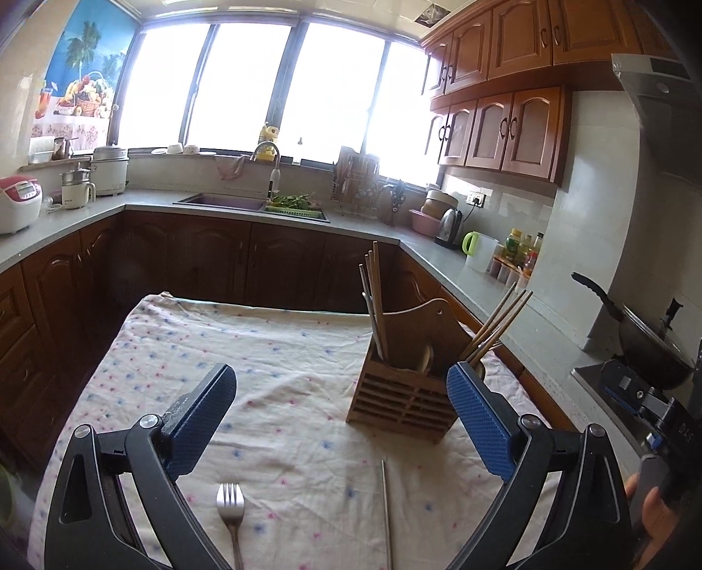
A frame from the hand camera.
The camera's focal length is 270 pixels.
Query: Where in the image do you see the slatted wooden utensil holder, and how far from the camera (in centimeters)?
Result: (401,405), 32 centimetres
Query: Which one is closer up, point (307,184) or the flowered cloth at (219,343)?
Result: flowered cloth at (219,343)
Query: the depth at the metal fork in centimeters? Roughly is fine. Number only.
Result: 18
Query: Which sits closer to the camera, point (370,228) or the single metal chopstick, in this frame?
Result: single metal chopstick
